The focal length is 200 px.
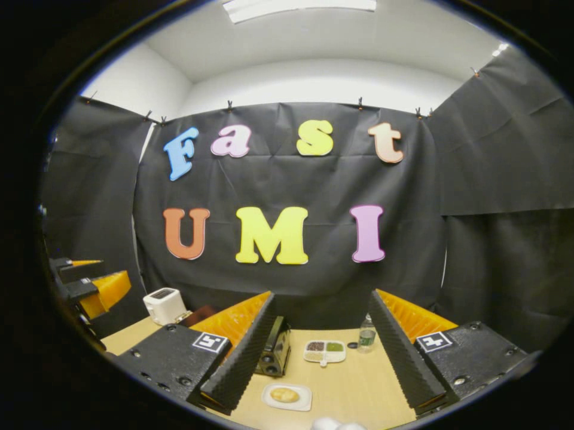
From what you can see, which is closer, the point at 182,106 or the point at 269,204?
the point at 269,204

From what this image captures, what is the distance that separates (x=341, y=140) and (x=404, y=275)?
903mm

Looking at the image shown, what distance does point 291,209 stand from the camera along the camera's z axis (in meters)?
0.941

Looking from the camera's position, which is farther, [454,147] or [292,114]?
[292,114]

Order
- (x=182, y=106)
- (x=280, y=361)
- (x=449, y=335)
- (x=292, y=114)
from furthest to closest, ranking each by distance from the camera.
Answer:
(x=182, y=106)
(x=292, y=114)
(x=280, y=361)
(x=449, y=335)

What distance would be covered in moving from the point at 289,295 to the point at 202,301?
519 millimetres

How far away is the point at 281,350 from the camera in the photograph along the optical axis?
1.616 ft

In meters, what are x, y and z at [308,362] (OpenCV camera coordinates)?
(0.045, 0.636, 0.516)

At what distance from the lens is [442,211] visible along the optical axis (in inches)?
30.07

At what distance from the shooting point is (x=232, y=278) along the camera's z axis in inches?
36.28

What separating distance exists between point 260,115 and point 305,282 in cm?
112.4

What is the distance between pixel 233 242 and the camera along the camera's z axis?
951 mm

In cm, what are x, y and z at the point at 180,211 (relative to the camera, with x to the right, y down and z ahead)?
(-64.0, -2.9, 101.3)

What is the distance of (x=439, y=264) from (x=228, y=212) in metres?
1.164

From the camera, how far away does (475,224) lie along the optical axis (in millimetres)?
528

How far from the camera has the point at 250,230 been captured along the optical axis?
951 millimetres

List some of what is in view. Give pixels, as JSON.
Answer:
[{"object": "white ceiling", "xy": [320, 54]}, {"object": "light wooden table", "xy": [356, 388]}]

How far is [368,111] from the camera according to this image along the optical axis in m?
0.968
